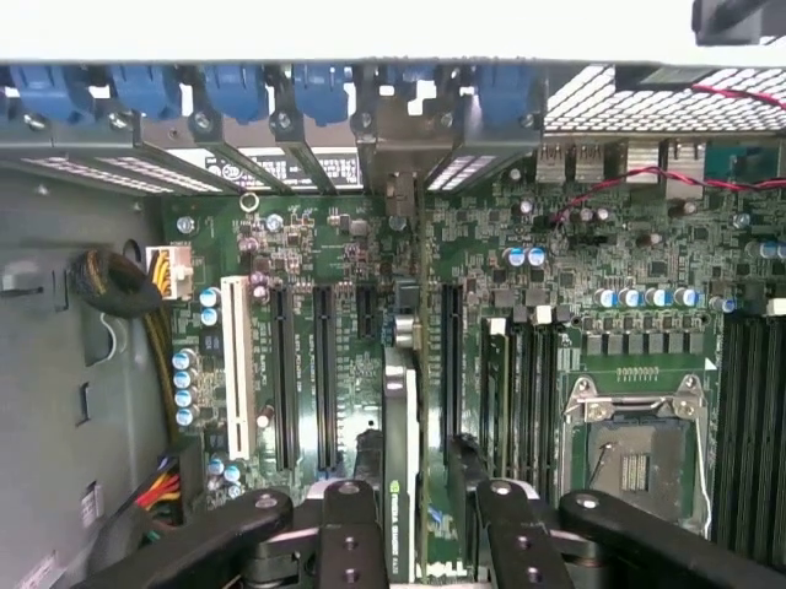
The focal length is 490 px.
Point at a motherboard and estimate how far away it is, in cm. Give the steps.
Location: (350, 336)
Endpoints: (179, 405), (723, 338)
Span in pixels = √((723 − 179)² + (405 − 338)²) = 548 px
Real span ≈ 27.0 cm
Distance from the camera = focal length × real span / span in pixels = 490 × 27.0 / 548 = 24.1 cm
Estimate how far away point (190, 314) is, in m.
0.231
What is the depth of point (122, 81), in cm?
10.6
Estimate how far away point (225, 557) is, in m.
0.084
